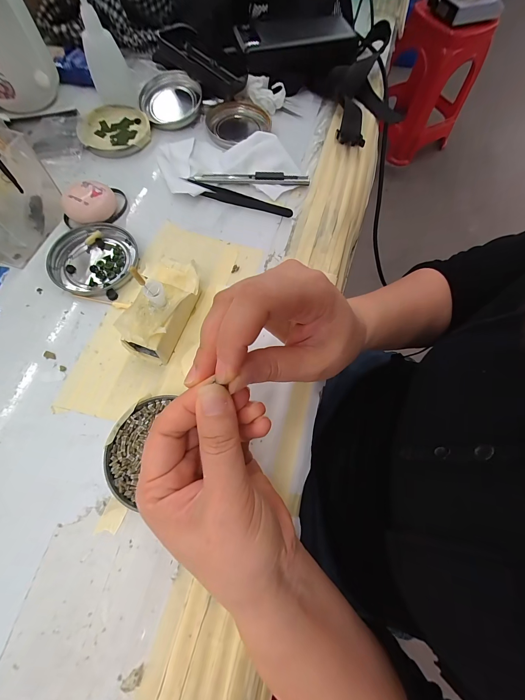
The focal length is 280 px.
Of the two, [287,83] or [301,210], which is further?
[287,83]

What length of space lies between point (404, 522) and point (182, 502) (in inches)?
5.59

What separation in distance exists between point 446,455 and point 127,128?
468mm

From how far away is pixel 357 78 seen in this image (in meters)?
0.373

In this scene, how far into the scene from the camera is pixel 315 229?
29.2cm

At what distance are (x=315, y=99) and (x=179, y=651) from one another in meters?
0.578

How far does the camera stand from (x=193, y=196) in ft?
0.983

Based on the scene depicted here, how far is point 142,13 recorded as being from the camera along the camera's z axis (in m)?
0.381

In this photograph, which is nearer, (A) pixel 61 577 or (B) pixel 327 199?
(A) pixel 61 577

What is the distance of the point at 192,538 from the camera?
132 millimetres

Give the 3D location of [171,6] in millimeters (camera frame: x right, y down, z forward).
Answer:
(-127, -478, 389)

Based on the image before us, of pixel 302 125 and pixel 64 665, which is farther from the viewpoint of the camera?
pixel 302 125

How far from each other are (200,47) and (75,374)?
42.6 cm

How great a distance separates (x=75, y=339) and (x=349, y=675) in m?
0.298

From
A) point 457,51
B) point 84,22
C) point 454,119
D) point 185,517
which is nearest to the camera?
point 185,517

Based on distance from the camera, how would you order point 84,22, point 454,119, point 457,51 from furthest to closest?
point 454,119, point 457,51, point 84,22

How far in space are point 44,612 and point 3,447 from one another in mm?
113

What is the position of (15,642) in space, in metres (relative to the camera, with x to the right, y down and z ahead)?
(-0.152, 0.180, 0.172)

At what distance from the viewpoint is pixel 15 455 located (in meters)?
0.208

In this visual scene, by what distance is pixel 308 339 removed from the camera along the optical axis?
16.3 cm

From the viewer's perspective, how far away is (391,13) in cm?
47.4

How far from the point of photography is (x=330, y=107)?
0.373m

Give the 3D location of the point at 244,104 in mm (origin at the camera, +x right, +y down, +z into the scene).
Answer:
(-22, -312, 355)
